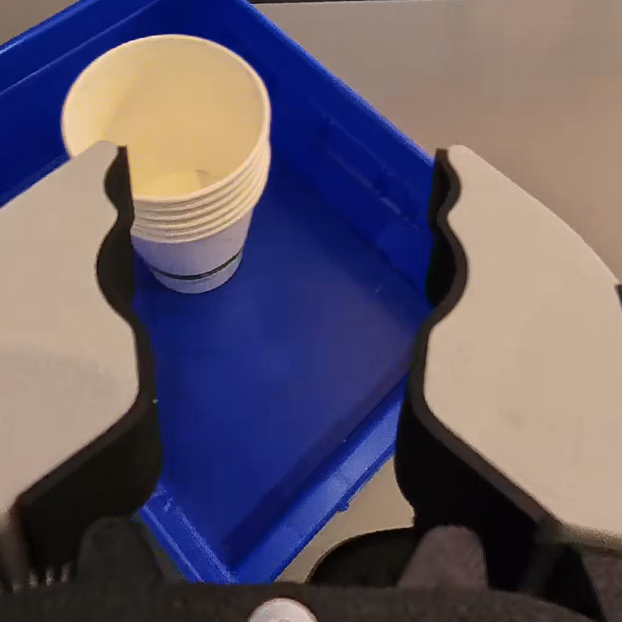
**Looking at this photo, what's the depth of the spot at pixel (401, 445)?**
0.083 m.

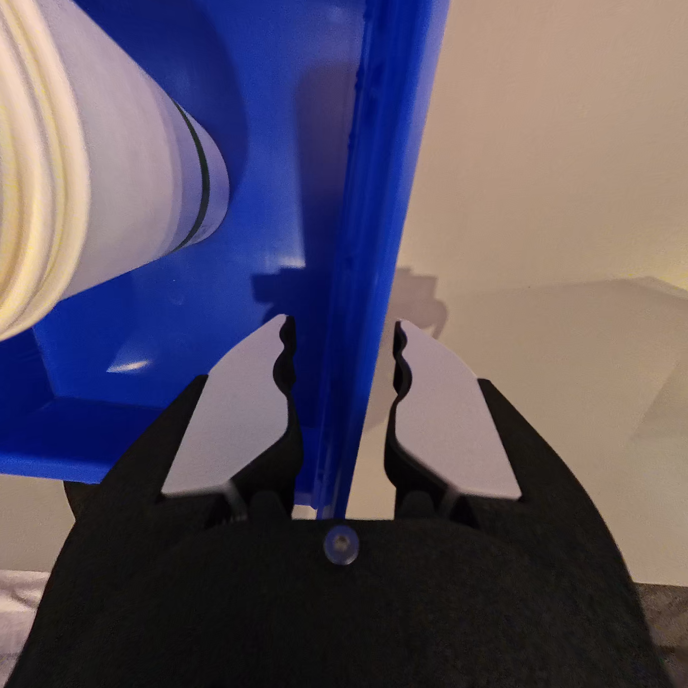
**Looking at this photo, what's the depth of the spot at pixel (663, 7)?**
0.121 m.

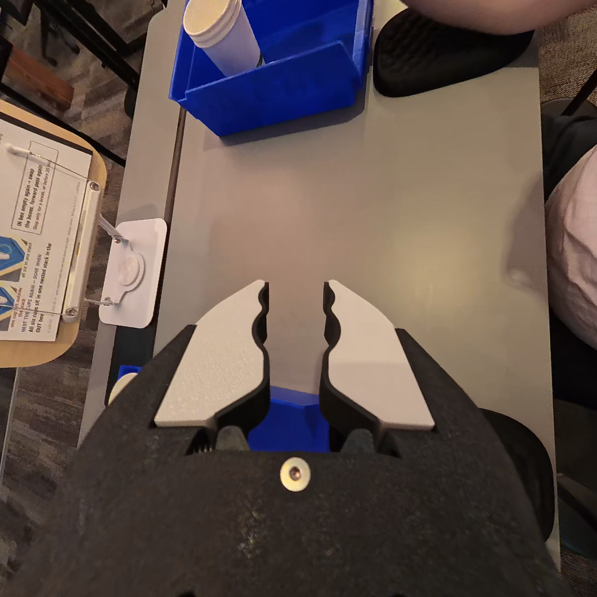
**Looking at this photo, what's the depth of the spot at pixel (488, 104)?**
0.315 m.

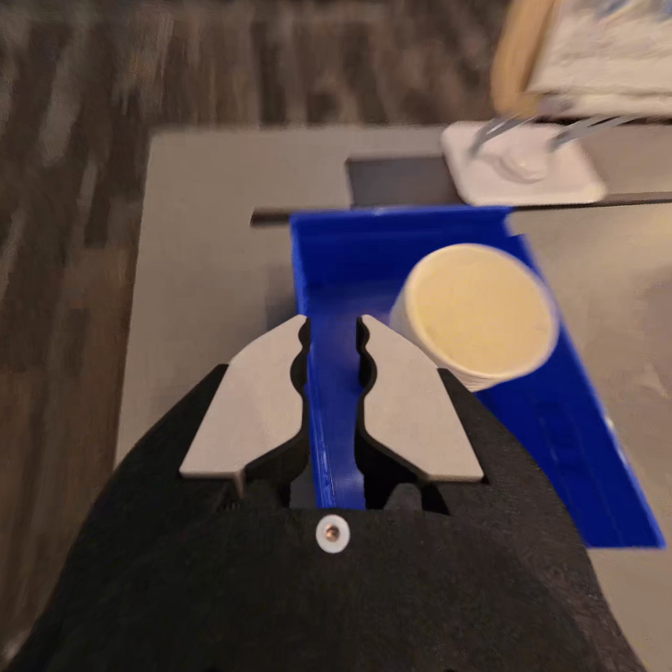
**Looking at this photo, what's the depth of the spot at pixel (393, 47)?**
1.822 m.

